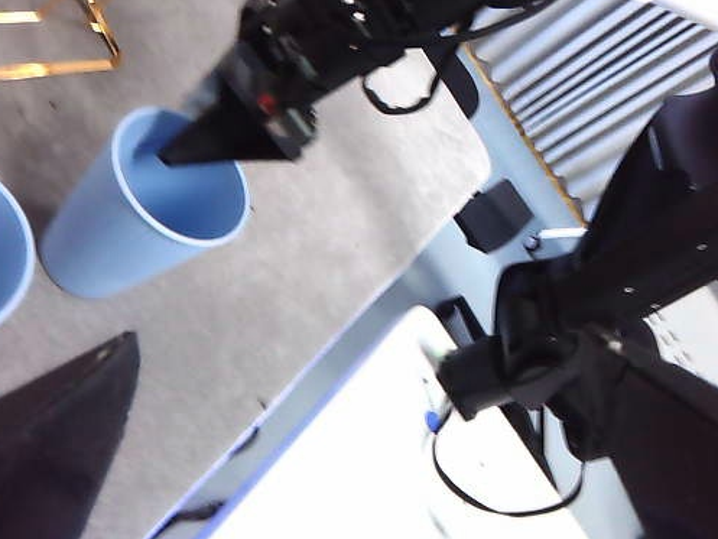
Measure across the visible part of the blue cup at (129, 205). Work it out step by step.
Actual size ≈ 7.0 cm
Opposite edges: (85, 175), (198, 253)
Apparent size = sqrt((198 - 85)^2 + (253 - 175)^2) = 137 px
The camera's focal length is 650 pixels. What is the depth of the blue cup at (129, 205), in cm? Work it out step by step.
Distance from the camera = focal length * actual size / apparent size = 650 * 7.0 / 137 = 33.2 cm
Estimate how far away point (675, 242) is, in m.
0.469
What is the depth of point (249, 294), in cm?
49.1
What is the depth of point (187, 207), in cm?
39.2
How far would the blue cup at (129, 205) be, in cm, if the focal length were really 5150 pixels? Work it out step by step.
Distance from the camera = focal length * actual size / apparent size = 5150 * 7.0 / 137 = 263.1 cm
